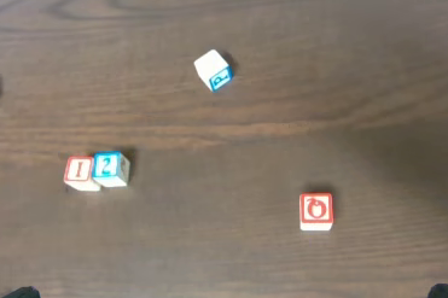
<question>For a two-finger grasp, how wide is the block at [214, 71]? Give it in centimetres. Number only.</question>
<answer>3.5</answer>
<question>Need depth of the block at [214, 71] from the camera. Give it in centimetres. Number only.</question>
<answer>45.1</answer>
